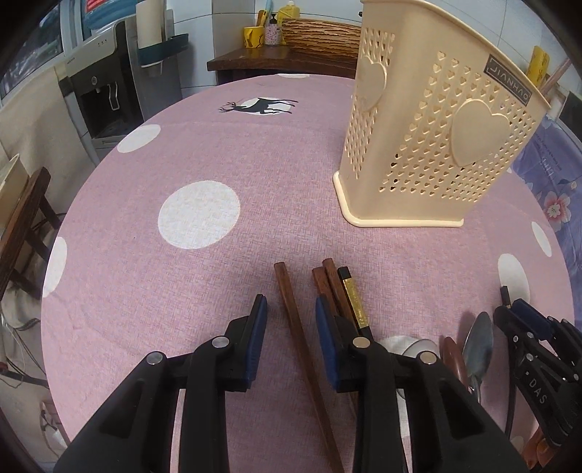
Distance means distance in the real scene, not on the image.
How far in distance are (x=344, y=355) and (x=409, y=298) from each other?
0.294 ft

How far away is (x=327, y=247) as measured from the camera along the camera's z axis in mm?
155

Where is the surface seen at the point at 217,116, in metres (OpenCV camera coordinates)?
(-0.100, -0.173, 0.254)

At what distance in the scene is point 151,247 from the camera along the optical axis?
0.15 metres

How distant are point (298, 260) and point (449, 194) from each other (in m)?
0.13

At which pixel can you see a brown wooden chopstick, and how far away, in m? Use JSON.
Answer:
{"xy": [291, 309], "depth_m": 0.127}

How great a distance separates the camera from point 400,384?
0.06m

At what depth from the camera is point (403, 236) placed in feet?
0.54

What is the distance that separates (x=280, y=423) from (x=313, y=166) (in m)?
0.20

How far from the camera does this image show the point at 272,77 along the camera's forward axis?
1.181ft

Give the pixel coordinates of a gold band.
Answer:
(354, 304)

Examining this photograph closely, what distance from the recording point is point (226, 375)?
0.203 ft

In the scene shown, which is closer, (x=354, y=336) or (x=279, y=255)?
(x=354, y=336)

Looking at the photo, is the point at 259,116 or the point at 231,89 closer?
the point at 259,116

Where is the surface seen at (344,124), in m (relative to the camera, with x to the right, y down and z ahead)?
(0.068, -0.156, 0.255)

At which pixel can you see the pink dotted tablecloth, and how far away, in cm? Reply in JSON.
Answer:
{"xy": [144, 255], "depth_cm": 14.2}

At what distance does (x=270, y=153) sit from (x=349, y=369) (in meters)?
0.20

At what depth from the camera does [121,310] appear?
0.12 metres

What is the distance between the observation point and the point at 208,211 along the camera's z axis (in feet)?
0.55

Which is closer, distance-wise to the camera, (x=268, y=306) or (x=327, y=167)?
(x=268, y=306)
